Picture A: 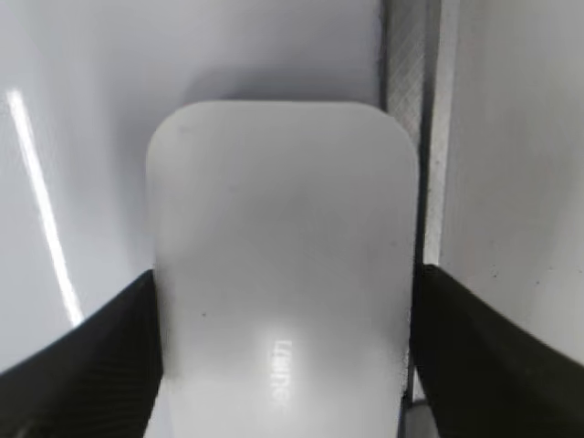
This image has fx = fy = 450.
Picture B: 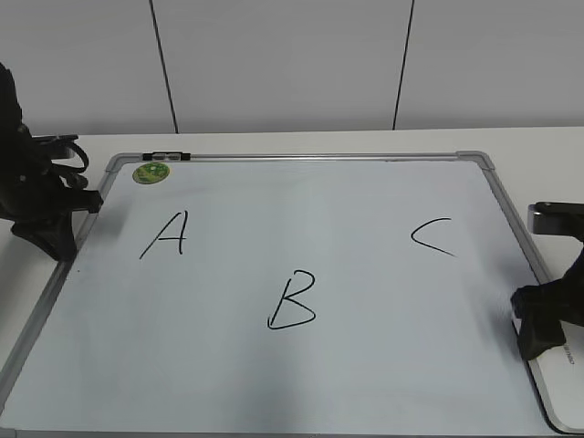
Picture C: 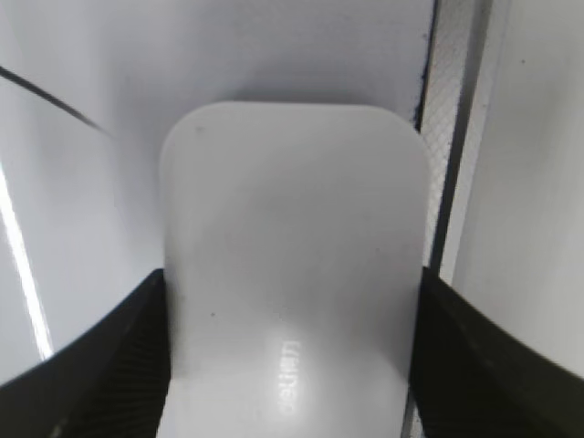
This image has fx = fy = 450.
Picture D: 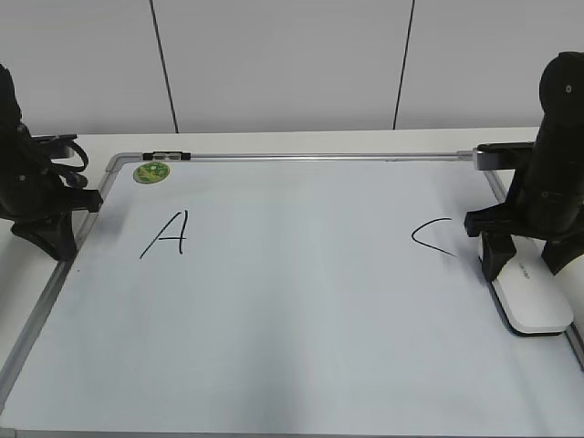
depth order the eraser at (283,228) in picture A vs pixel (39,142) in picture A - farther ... pixel (39,142) in picture A
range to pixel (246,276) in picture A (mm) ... 103
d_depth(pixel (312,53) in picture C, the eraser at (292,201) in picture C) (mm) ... 22
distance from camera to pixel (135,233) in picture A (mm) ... 140
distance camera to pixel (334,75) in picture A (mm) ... 115
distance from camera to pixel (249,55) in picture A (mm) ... 115
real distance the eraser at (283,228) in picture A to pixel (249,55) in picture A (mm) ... 46
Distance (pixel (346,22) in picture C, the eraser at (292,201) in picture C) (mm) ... 52
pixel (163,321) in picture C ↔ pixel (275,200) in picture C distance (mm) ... 38
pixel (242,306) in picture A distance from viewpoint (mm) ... 104
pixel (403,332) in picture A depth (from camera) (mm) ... 109
